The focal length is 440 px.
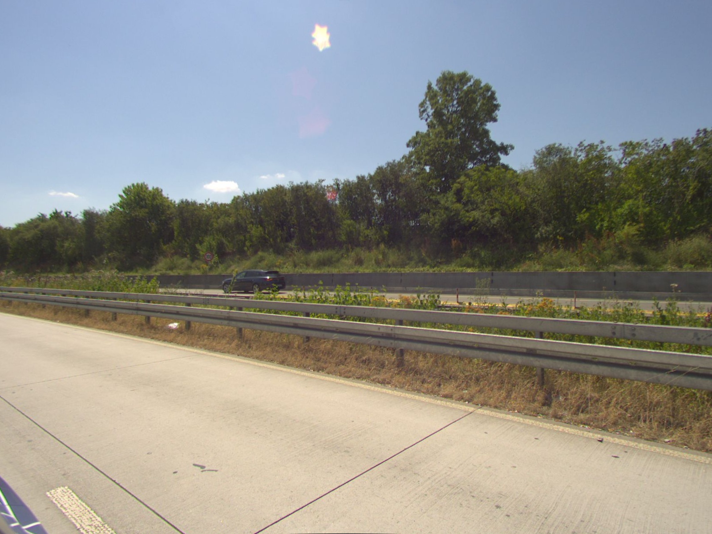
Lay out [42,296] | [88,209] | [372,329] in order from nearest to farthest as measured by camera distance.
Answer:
[372,329] < [42,296] < [88,209]

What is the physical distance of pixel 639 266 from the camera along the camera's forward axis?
18483 mm

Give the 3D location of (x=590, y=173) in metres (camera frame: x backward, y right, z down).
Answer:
(-21.83, 11.39, -4.40)

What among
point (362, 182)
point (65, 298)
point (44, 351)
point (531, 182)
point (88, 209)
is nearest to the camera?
point (44, 351)

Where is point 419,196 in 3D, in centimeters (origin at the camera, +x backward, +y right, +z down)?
(-2655, 379, -413)

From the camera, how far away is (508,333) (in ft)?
19.8

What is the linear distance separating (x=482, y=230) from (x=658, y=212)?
7978 millimetres

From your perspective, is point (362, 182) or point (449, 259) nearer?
point (449, 259)

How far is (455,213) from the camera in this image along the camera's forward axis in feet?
82.2

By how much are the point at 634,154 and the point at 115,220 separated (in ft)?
146

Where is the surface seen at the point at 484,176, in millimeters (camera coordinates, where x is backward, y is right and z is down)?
(-24741, 7138, -4858)

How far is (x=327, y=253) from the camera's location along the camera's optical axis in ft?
96.0

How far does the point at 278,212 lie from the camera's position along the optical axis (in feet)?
115

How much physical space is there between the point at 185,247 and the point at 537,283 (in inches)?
1239

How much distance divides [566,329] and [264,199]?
3182 centimetres

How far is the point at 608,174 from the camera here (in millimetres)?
25285

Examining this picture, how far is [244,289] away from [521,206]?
639 inches

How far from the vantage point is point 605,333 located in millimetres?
4756

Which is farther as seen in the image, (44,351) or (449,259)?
(449,259)

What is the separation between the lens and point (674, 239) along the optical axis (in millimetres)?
19186

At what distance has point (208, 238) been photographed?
37729mm

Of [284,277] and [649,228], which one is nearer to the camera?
[649,228]

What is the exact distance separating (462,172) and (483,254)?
20.2 feet
